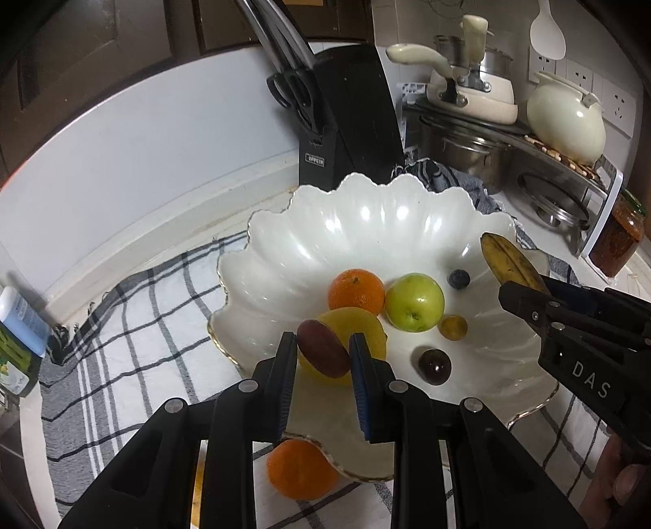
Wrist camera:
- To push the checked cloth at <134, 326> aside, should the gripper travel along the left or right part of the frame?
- left
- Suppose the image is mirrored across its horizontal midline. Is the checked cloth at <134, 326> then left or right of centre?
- left
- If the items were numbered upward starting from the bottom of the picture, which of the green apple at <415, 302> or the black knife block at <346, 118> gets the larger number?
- the black knife block
